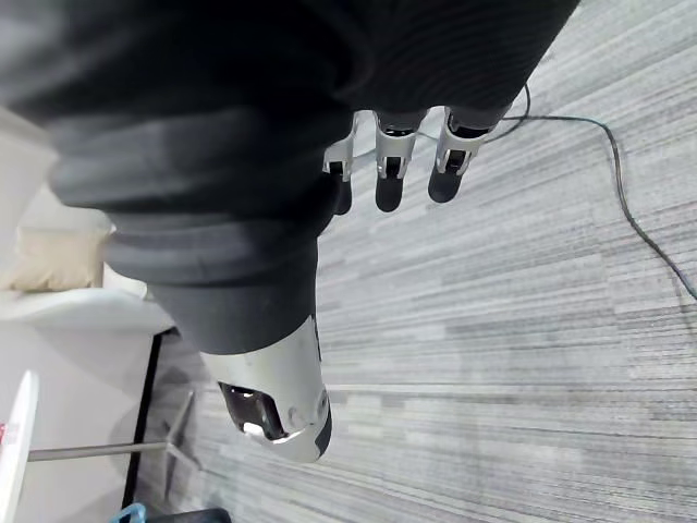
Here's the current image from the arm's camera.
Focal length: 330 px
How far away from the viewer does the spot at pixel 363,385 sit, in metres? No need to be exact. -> 0.85 m
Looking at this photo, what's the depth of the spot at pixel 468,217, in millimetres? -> 733 mm
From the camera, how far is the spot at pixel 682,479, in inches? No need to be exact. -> 17 in
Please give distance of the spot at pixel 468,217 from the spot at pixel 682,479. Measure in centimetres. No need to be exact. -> 54 cm
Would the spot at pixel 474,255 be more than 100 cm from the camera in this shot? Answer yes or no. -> No
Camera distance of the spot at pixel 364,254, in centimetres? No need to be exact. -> 94 cm
